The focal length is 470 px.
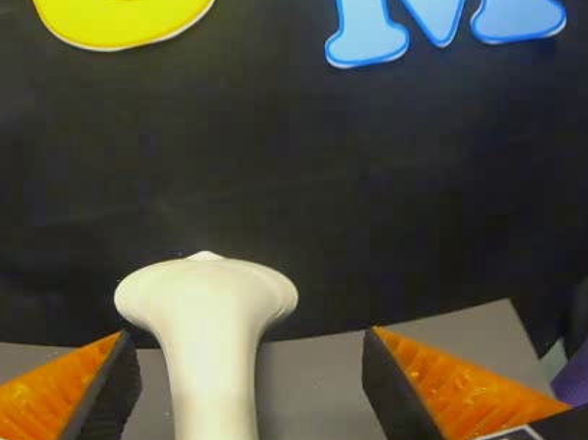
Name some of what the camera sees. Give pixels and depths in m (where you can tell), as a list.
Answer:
- booth wall [244, 152]: 0.644 m
- white garment steamer [213, 410]

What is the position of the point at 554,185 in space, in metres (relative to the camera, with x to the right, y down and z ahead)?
(0.434, -0.047, 0.706)

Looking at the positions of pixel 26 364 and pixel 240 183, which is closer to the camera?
pixel 26 364

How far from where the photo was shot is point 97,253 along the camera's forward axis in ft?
2.350

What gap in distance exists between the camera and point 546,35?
0.559m

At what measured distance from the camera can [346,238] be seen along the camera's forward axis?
0.746m

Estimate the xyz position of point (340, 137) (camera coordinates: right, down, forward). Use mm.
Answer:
(65, -129, 645)

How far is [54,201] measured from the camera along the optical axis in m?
0.649

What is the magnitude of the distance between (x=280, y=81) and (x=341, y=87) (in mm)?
82

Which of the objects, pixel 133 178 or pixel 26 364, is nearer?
pixel 26 364

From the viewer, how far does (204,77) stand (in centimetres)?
57.5

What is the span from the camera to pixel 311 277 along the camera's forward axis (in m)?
0.789

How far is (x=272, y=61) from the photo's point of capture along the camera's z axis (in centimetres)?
57.3

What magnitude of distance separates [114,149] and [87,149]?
0.133ft

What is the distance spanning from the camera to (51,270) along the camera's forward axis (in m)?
0.727

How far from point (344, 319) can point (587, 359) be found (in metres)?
0.614

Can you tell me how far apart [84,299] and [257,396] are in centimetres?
62.4

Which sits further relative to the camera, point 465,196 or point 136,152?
point 465,196
